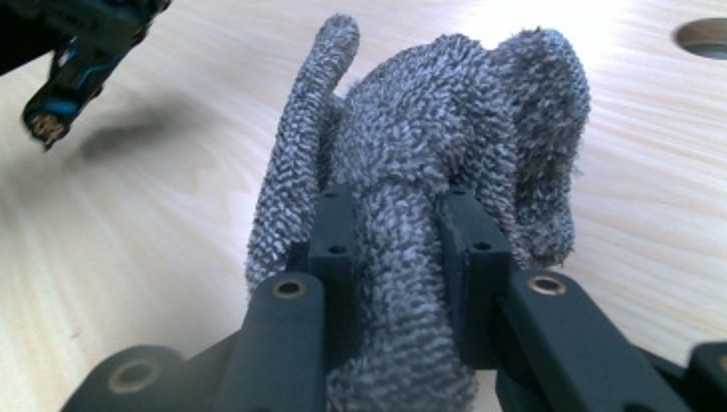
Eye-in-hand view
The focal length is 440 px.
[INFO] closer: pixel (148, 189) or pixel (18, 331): pixel (18, 331)
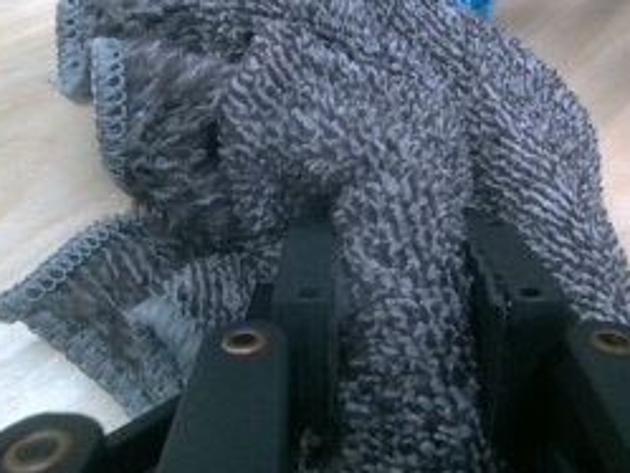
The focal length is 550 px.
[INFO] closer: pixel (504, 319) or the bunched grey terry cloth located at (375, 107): pixel (504, 319)
